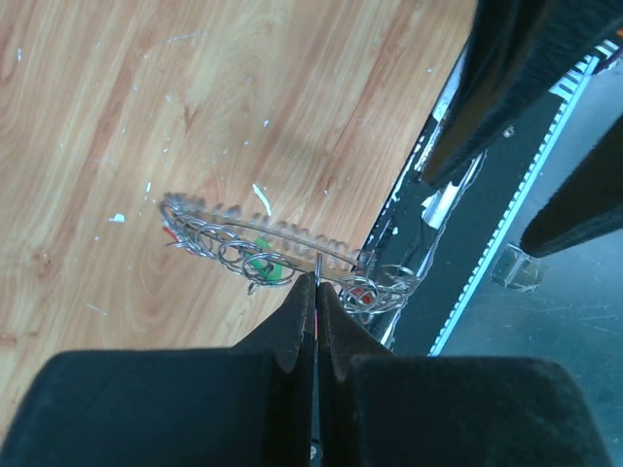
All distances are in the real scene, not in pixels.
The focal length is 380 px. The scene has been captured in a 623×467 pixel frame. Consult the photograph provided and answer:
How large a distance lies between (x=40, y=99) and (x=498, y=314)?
0.50 meters

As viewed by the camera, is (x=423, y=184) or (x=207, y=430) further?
(x=423, y=184)

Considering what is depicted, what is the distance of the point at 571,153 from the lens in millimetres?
391

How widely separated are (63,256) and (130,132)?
135 mm

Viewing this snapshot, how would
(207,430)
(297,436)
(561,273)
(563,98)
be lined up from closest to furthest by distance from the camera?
(207,430) → (297,436) → (563,98) → (561,273)

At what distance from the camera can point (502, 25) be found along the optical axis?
0.355 feet

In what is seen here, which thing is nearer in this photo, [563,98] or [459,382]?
[459,382]

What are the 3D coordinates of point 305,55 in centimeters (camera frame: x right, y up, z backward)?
(-1.1, 16.7, -34.9)

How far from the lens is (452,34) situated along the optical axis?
1.177 ft

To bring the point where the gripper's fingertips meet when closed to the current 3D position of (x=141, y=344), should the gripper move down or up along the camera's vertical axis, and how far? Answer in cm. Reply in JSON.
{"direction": "down", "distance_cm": 9.1}

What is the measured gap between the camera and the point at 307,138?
1.190 ft

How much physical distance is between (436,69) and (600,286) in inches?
11.81

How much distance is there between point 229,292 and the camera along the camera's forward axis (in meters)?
0.38

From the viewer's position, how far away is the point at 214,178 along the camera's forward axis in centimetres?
36.1

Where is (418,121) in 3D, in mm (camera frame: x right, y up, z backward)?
(98, 113, -370)

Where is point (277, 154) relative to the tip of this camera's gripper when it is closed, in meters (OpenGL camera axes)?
(-0.037, 0.097, -0.213)

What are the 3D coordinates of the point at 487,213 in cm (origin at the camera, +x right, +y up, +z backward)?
(17.5, 2.4, -39.1)

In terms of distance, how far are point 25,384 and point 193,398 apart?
0.47m

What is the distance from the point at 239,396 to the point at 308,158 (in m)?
0.34

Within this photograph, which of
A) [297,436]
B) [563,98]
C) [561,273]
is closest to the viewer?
[297,436]

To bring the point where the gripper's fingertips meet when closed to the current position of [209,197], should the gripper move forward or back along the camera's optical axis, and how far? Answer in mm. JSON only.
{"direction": "forward", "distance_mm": 214}

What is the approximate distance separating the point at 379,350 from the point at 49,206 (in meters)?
0.38

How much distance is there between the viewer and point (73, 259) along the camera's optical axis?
361mm

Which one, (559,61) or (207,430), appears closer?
(207,430)

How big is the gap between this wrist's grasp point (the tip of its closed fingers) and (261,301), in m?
0.25

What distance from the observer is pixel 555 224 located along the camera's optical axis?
0.12 m

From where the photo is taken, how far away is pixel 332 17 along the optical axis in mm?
346
